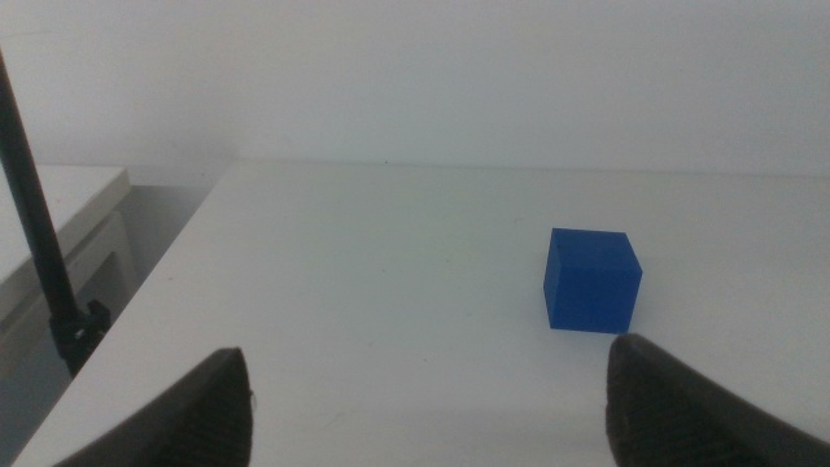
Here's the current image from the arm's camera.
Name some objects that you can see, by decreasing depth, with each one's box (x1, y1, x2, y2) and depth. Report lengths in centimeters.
blue cube: [543, 228, 642, 333]; 36.8 cm
black metal pole: [0, 51, 79, 320]; 36.8 cm

